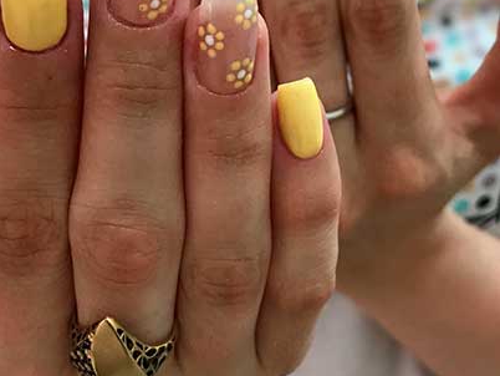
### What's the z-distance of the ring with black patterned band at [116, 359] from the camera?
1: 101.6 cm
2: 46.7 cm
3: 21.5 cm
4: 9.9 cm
3

